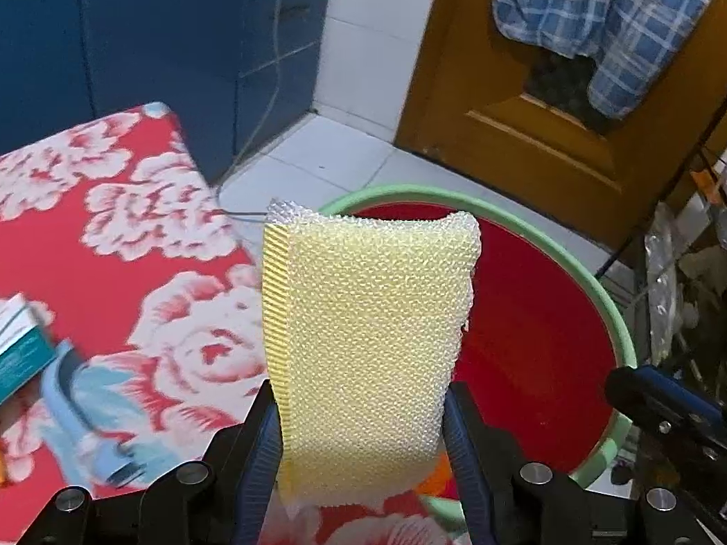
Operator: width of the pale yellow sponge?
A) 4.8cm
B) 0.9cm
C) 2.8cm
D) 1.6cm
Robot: A
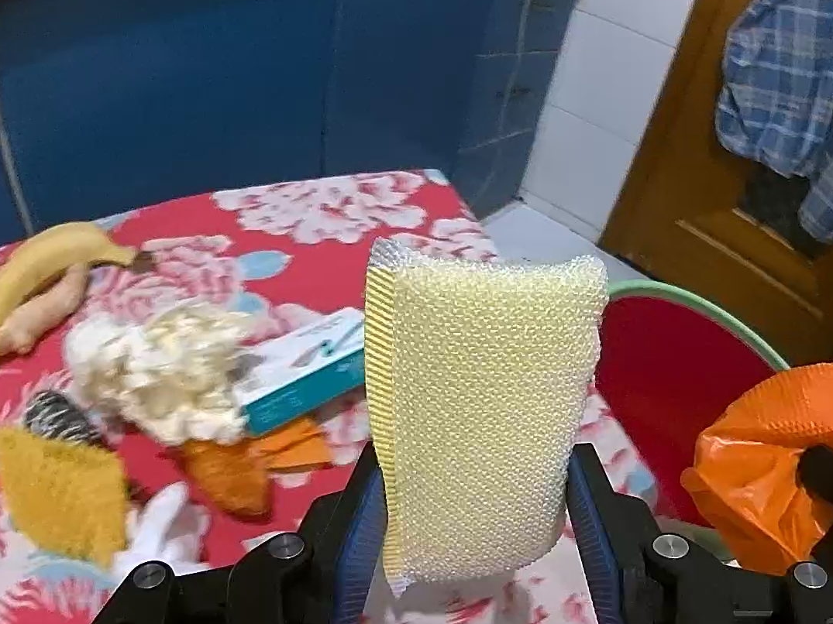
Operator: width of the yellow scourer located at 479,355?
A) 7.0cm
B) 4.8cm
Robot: B
